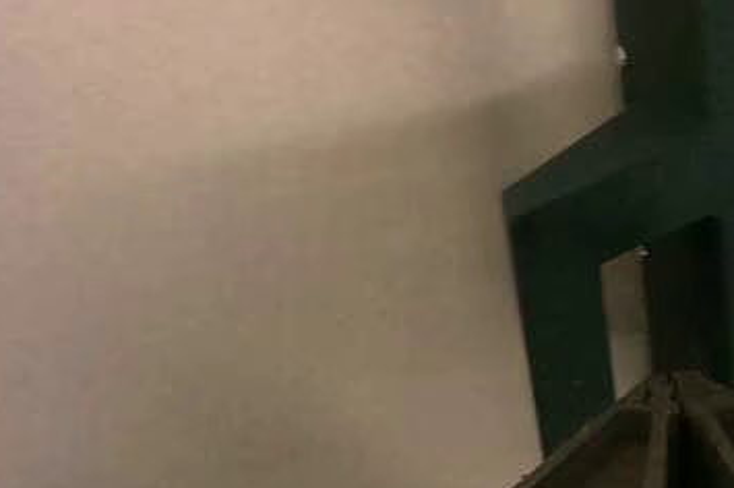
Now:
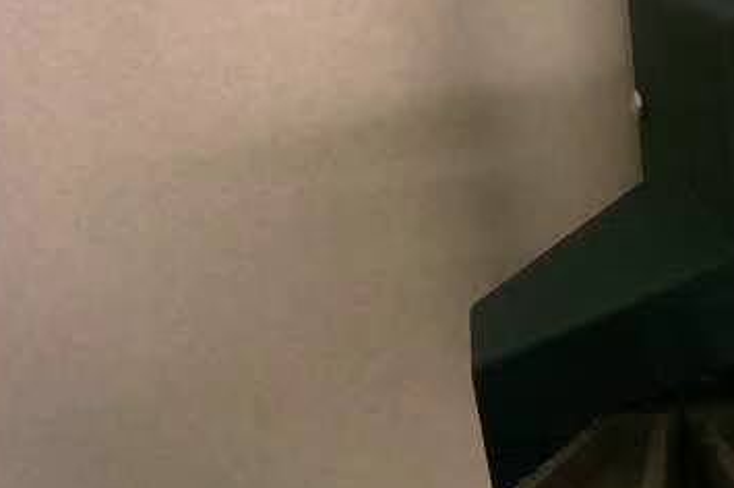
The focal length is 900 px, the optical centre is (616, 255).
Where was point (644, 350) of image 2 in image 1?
[640, 203]
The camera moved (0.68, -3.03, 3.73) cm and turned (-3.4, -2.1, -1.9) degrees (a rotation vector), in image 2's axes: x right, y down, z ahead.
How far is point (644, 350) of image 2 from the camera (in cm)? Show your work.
Same point in image 1: (640, 203)
Lens distortion: small
With the camera's turn undone = (640, 203) rotated by (3.4, 2.1, 1.9) degrees = (676, 150)
Parallax in y = 150 − 350 = -200 px
Pixels from centre = 150 − 255 = -105 px
Depth = (focal length × move down − pixels from centre × move ahead) / parallax = (900 × (-3.03) − (-105) × 3.73) / (-200) = (-2727 − (-391.65)) / (-200) = -2335.35 / (-200) = 11.7 cm
